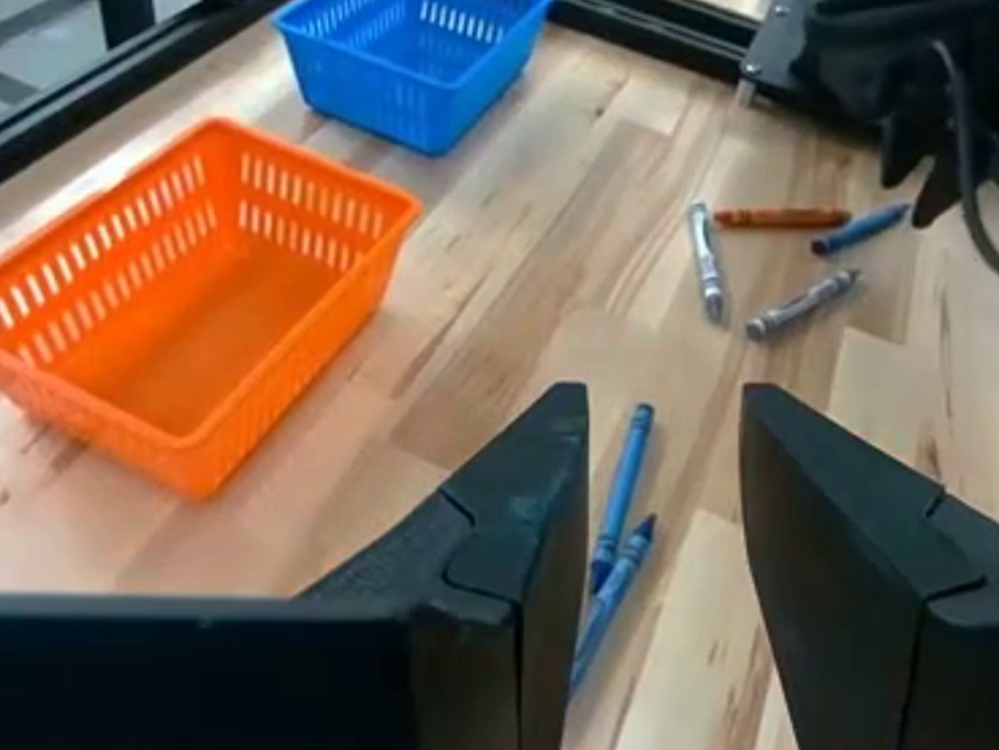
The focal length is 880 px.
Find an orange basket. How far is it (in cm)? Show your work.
Position in the image: (183, 297)
Edges: (93, 195), (309, 386)
Size in pixels = √((309 − 93)² + (386 − 195)²) = 288 px
Physical size ≈ 11.6 cm
Depth = focal length × physical size / size in pixels = 880 × 11.6 / 288 = 35.4 cm
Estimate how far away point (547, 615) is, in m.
0.069
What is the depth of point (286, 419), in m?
0.358
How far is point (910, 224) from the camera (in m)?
0.490
